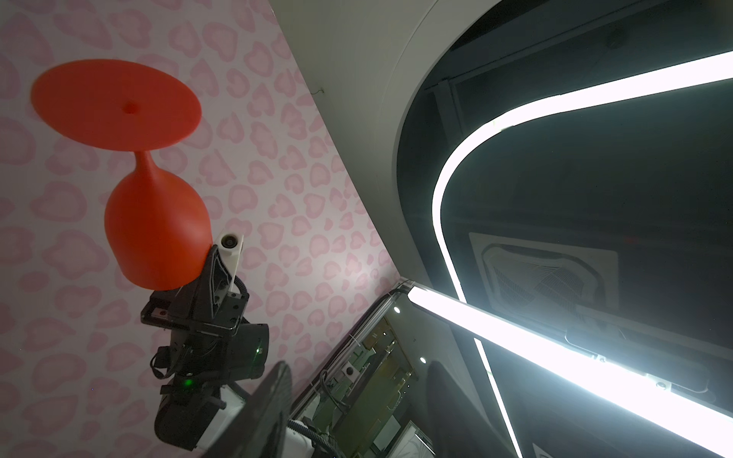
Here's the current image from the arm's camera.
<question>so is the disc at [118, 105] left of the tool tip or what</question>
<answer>Yes.</answer>
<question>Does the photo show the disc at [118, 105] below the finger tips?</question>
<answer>No.</answer>
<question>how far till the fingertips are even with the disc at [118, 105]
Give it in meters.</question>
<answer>The disc at [118, 105] is 0.100 m ahead.</answer>
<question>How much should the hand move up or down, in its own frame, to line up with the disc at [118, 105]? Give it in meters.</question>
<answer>Shift 0.081 m up.</answer>
